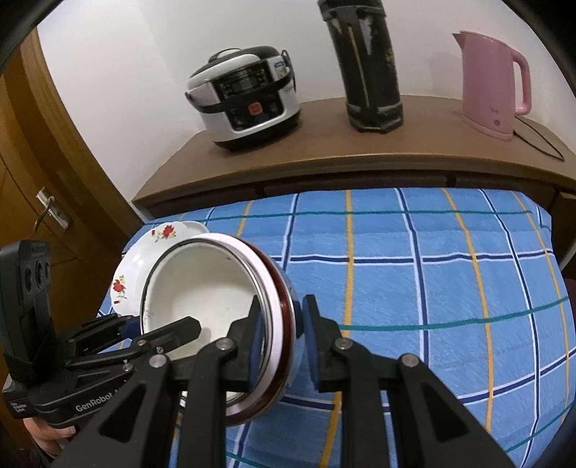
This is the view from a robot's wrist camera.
[request] Tell me how far into the scene the spot at column 133, row 117 sits, measured from the camera. Tell me briefly.
[reply] Somewhere near 44.5 centimeters.
[request] The spot at column 156, row 170 is how far from the spot at column 230, row 315? Tell me briefly.
[reply] Straight line: 60.0 centimeters.
[request] When you look at this picture and think about how far things are from the camera, which would you say is nearer, the spot at column 156, row 170 or the spot at column 385, row 338? Answer in a sentence.
[reply] The spot at column 385, row 338 sits closer.
[request] between the spot at column 230, row 315 and the spot at column 325, row 71 which is further from camera
Answer in a sentence.
[reply] The spot at column 325, row 71, it's more distant.
